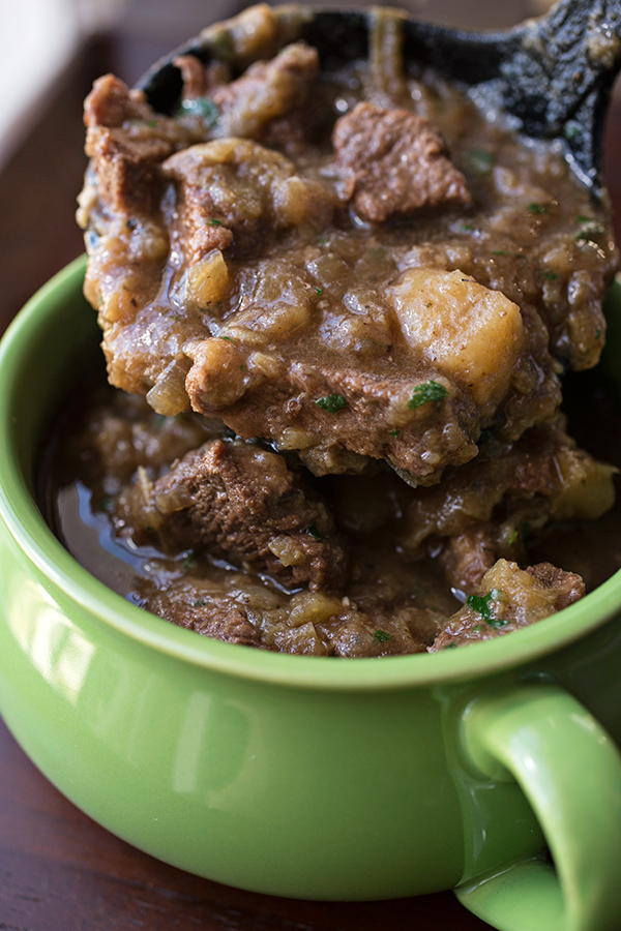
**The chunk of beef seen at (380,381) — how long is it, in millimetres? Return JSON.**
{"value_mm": 55}

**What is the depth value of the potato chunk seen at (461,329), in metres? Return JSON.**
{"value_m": 0.210}

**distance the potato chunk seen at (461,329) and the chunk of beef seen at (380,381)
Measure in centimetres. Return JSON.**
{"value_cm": 1.5}

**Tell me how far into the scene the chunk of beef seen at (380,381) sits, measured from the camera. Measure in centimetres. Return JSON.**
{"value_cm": 20.7}

